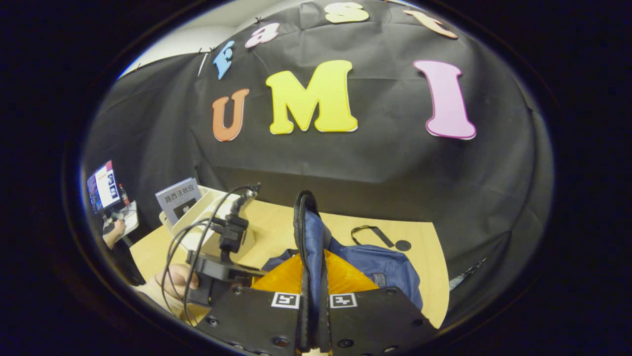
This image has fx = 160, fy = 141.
How far into the scene is pixel (252, 92), counting from the camera? Answer: Looks like 56.7 centimetres.
Estimate the distance between the camera and pixel (429, 107). Answer: About 31.8 centimetres.
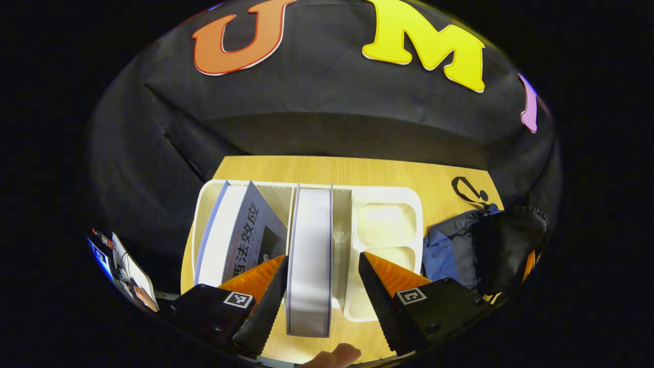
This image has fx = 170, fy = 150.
How far into the scene is pixel (352, 280), counting from the camera? Answer: Looks like 17.2 centimetres.
Estimate the distance between the camera and pixel (273, 264). Answer: About 12.2 centimetres.
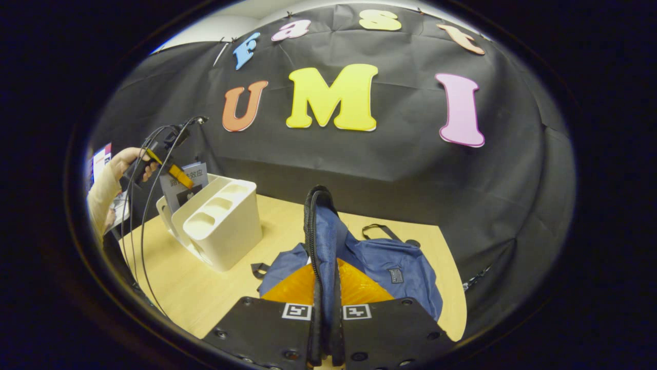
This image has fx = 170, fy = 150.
How far into the scene is pixel (322, 71), counting from the camera? Answer: Looks like 47.9 centimetres.
Estimate the distance between the camera and pixel (287, 93). Answer: About 56.2 centimetres.
